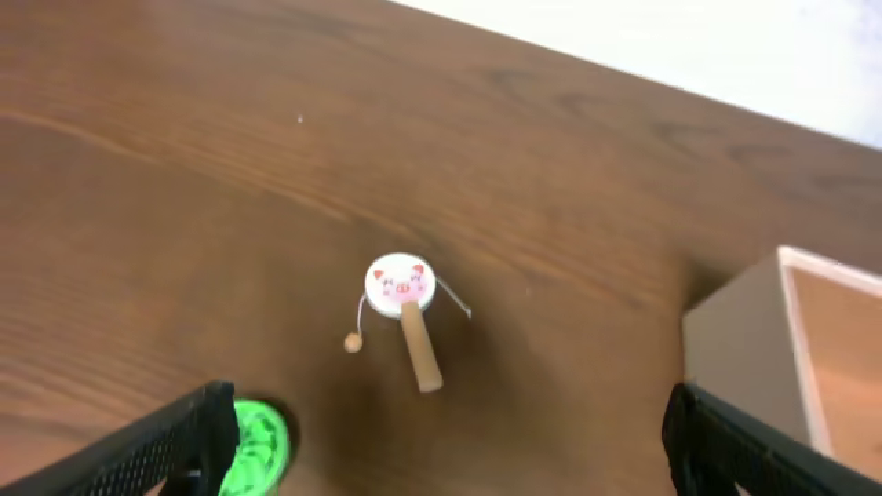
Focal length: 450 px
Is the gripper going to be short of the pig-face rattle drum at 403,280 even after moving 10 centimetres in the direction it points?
yep
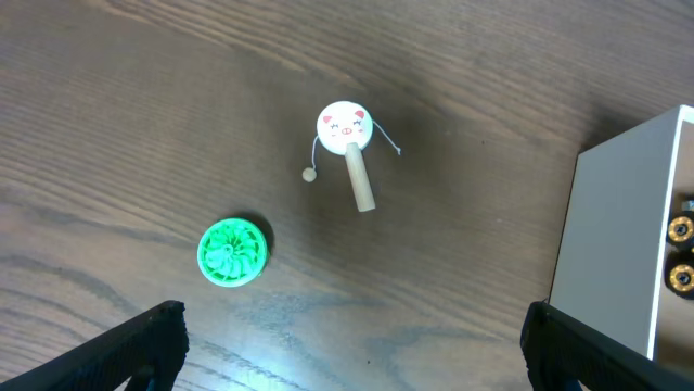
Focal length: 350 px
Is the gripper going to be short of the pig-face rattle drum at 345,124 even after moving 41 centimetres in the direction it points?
nope
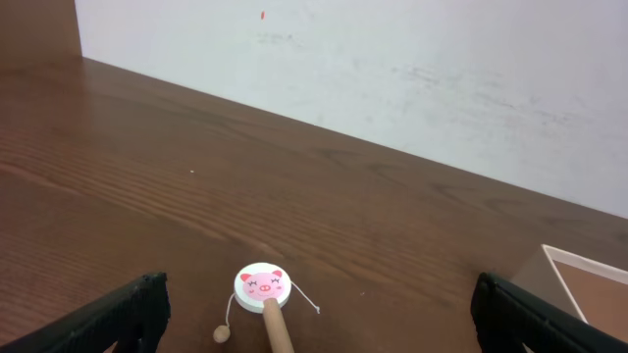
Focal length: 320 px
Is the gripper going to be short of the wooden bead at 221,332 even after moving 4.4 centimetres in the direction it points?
yep
